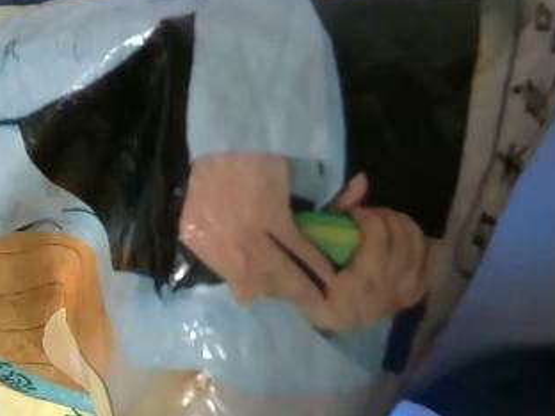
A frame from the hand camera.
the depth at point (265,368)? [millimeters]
It's about 57 millimeters away.
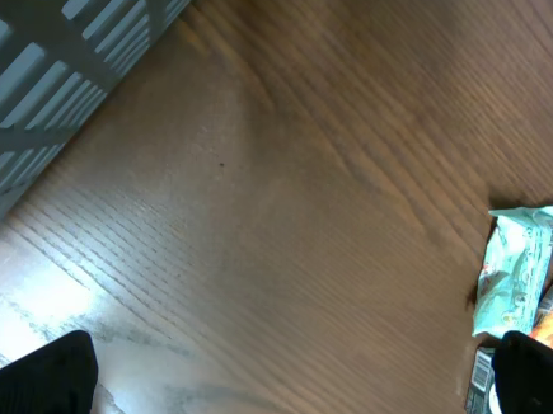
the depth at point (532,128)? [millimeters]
It's about 346 millimeters away.
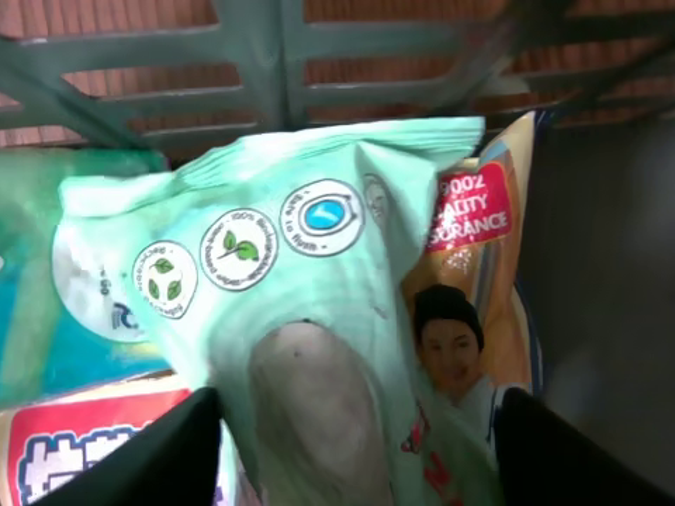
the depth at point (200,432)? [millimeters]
It's about 85 millimeters away.
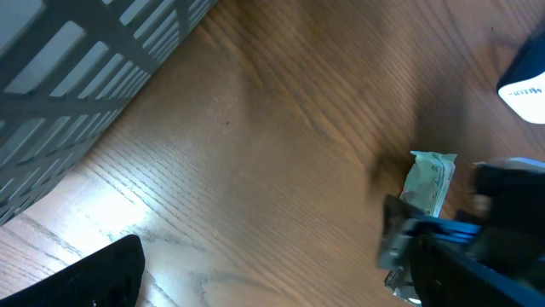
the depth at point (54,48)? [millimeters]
It's about 95 millimeters away.
